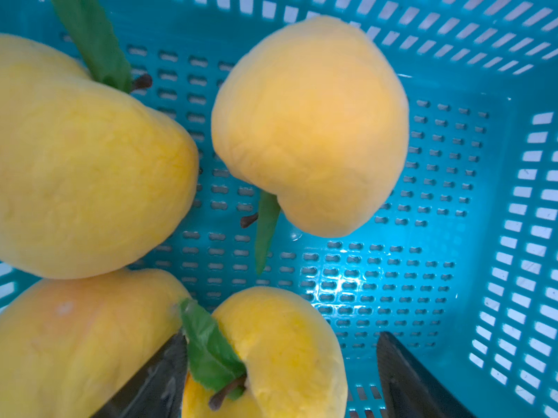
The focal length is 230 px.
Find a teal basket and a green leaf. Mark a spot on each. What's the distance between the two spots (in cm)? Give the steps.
Teal basket: pixel (469, 270), depth ≈ 16.5 cm
Green leaf: pixel (83, 18), depth ≈ 7.1 cm
Offset across the image ≈ 21.7 cm
Depth offset = 16.5 - 7.1 = 9.4 cm
Straight-line distance = sqrt(offset across the image^2 + depth offset^2) = sqrt(21.7^2 + 9.4^2) = 23.6 cm
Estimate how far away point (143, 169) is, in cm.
7.4
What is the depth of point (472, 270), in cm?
16.5
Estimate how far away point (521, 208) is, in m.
0.146
